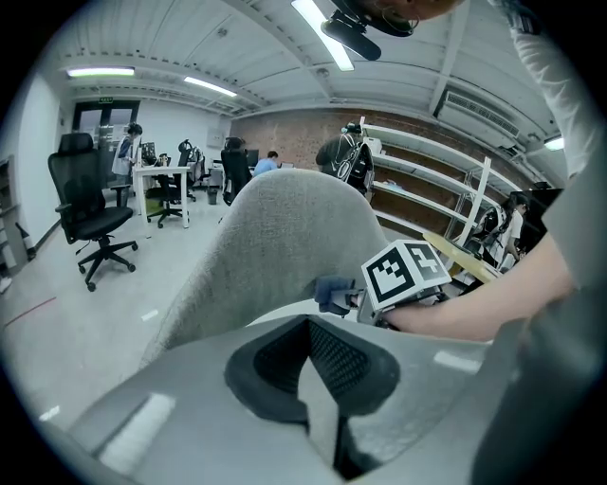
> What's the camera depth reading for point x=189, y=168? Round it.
4 ft
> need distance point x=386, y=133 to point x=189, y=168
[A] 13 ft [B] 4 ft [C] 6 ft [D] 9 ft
D
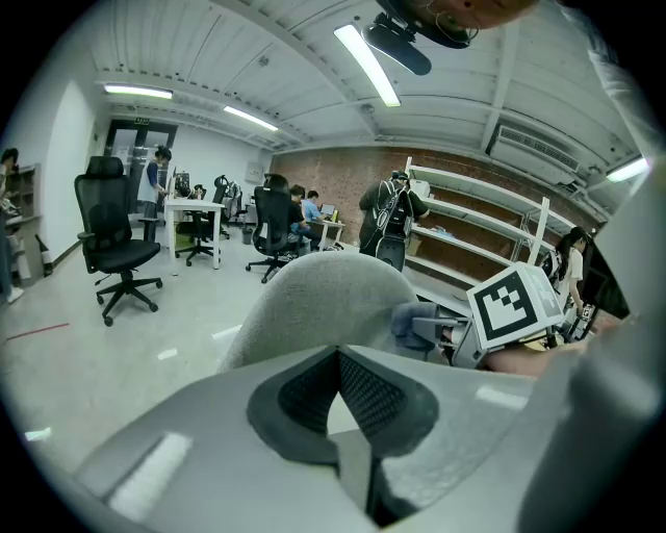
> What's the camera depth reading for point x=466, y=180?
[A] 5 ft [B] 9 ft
A
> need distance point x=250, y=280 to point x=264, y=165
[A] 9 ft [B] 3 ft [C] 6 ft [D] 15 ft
D
